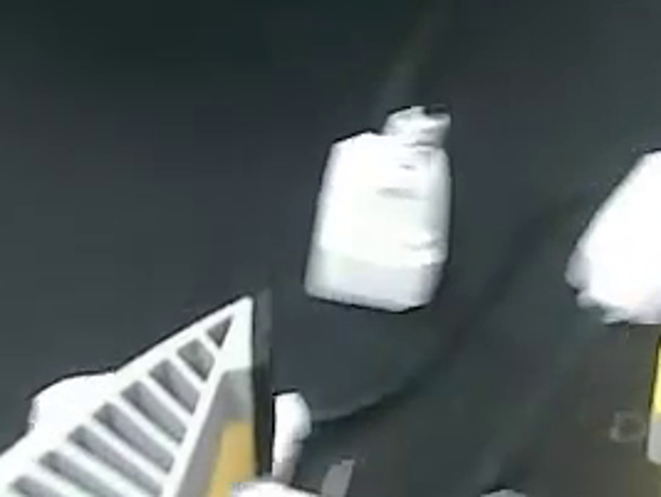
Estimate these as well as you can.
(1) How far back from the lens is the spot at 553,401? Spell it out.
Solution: Thirty centimetres
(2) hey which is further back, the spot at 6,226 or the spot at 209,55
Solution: The spot at 209,55
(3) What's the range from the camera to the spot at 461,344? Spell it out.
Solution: Thirty-one centimetres
